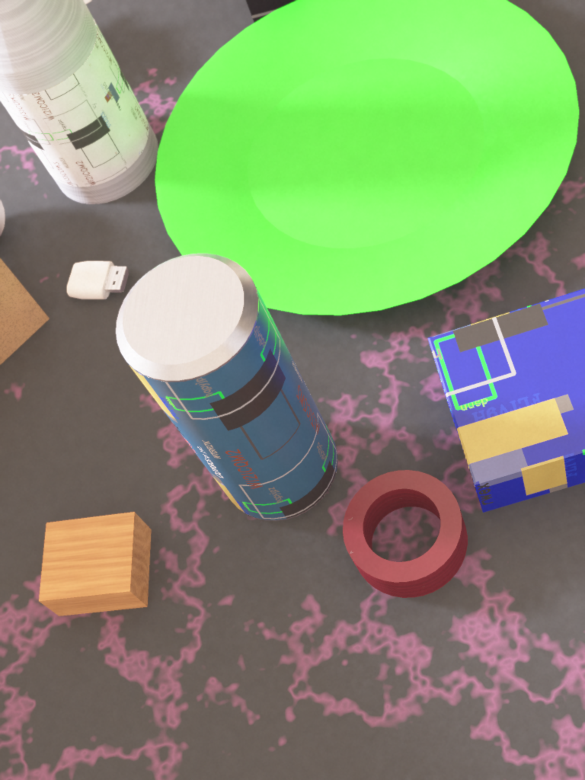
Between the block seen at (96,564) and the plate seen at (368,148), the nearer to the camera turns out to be the block.
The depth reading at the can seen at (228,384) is 15.9 inches.
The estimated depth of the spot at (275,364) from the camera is 16.6 inches.
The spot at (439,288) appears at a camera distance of 20.6 inches.
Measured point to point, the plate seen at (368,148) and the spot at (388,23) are 3.1 inches apart.
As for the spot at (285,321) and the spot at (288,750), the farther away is the spot at (285,321).
